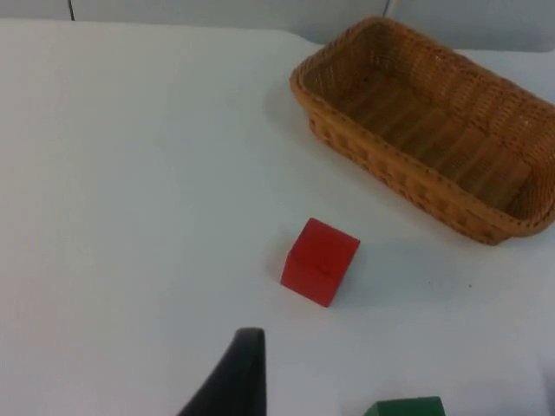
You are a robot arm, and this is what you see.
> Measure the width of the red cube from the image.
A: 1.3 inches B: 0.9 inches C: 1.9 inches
C: 1.9 inches
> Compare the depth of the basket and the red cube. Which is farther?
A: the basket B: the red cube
A: the basket
